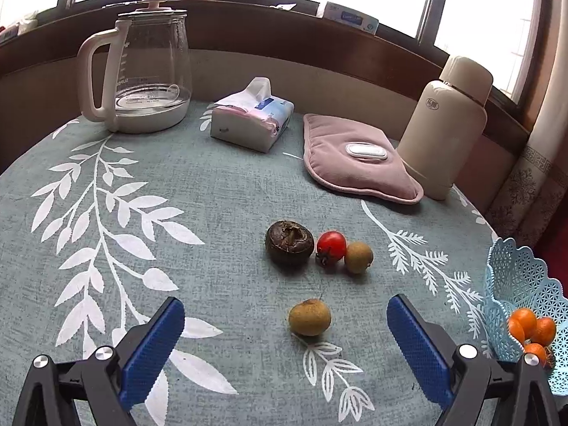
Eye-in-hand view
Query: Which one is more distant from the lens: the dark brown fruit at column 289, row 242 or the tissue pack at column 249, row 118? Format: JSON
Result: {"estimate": "tissue pack"}
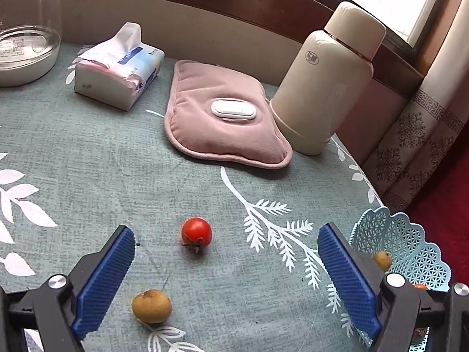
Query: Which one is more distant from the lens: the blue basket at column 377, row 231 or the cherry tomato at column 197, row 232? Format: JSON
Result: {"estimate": "blue basket"}
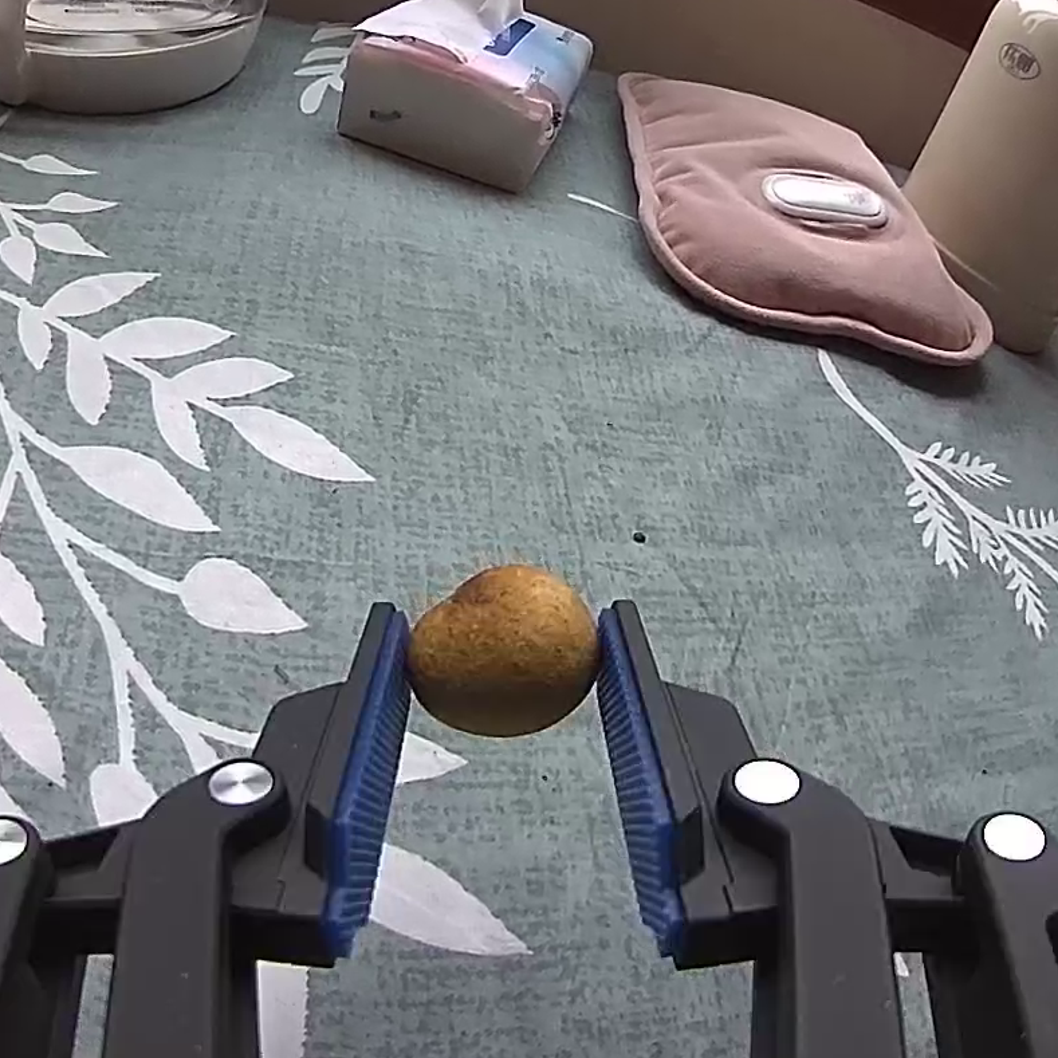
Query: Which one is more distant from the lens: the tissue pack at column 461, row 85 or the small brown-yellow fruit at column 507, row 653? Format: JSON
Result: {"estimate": "tissue pack"}
